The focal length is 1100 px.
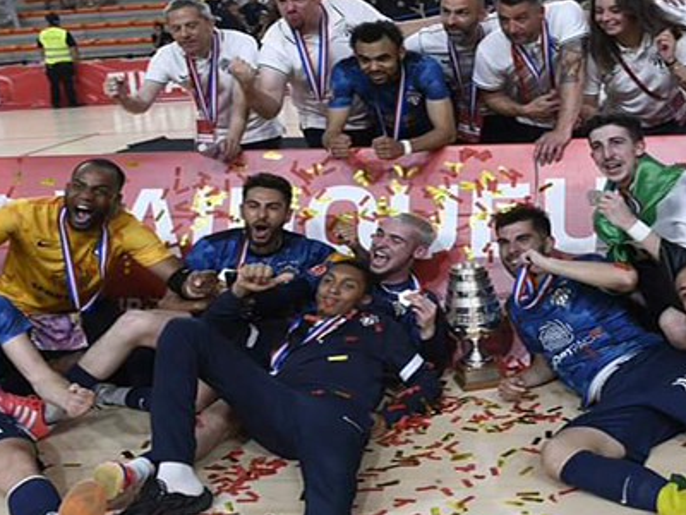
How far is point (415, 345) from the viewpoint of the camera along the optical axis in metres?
5.17

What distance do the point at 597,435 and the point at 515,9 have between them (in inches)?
90.5

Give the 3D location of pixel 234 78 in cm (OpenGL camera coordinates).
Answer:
(-62, 104, -653)

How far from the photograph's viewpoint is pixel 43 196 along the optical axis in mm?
6764

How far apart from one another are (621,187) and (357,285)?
1276mm

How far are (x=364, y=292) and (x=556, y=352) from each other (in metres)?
0.92

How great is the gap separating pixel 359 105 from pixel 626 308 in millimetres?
2044

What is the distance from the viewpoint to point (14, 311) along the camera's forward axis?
4.90 m

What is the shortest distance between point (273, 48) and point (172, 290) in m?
1.68

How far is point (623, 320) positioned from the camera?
15.7 ft

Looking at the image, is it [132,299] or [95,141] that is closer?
[132,299]

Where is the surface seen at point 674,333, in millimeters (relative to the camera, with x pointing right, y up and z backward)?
(1398, -327, -4531)

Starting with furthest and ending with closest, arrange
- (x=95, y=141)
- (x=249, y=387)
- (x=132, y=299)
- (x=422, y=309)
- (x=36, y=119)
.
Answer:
(x=36, y=119) > (x=95, y=141) > (x=132, y=299) > (x=422, y=309) > (x=249, y=387)

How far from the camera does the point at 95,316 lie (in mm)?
5741

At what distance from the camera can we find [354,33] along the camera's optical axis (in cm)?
575

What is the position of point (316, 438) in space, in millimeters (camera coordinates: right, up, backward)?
(-88, -655, -4093)

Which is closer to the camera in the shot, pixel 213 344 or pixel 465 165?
pixel 213 344

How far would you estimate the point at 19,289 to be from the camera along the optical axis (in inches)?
226

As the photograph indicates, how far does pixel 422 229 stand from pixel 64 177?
2.27 m

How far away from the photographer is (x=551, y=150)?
563 cm

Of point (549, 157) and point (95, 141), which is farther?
point (95, 141)

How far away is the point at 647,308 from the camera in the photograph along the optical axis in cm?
486

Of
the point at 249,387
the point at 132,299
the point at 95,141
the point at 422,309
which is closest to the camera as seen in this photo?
the point at 249,387
